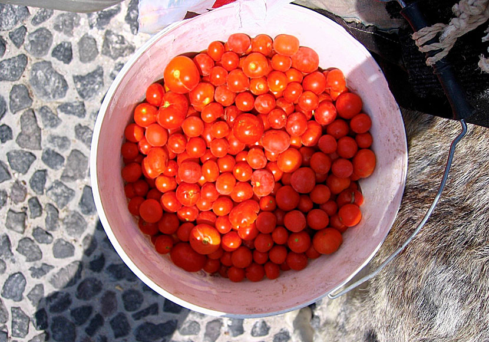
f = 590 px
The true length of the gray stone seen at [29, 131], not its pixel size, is 0.052 m.
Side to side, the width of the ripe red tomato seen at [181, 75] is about 0.038 m.
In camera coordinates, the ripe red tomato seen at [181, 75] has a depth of 0.612 m.
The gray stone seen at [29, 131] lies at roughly 0.762 m from the camera.
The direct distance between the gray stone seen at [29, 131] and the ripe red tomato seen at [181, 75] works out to 0.266 m.
